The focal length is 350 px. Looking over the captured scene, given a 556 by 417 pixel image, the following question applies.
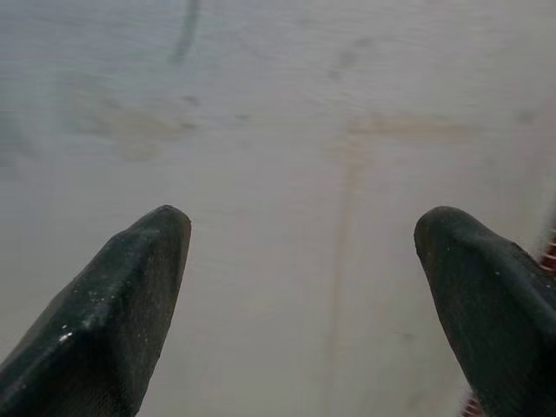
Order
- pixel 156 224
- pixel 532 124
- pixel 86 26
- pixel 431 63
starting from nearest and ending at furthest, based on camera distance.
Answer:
pixel 156 224, pixel 86 26, pixel 431 63, pixel 532 124

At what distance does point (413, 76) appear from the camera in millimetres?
343

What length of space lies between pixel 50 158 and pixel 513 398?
14.78 inches

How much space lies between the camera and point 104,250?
0.073m

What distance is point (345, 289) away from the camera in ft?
1.527

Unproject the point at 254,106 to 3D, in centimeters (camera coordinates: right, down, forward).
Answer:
(-2.3, -9.2, 33.3)

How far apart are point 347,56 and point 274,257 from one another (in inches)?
9.28

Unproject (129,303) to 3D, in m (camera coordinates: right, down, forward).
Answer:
(-0.027, 0.018, 0.063)

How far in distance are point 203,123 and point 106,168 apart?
4.15 inches

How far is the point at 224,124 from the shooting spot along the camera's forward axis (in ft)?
1.104

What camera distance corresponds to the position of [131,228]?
0.082 metres

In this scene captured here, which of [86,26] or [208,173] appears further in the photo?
[208,173]

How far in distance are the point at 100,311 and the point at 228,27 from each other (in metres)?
0.292

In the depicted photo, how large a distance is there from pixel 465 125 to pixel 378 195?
119 mm

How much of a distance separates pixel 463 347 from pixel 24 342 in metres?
0.086

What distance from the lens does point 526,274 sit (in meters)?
0.064

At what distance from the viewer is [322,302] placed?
47.1 cm

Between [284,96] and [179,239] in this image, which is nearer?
[179,239]

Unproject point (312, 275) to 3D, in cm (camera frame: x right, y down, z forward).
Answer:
(4.4, 9.3, 44.6)

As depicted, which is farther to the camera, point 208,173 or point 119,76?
point 208,173

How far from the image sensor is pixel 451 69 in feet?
1.132

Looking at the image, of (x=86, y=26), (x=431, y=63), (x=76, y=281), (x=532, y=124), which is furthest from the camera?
(x=532, y=124)

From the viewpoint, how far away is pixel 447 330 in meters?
0.086
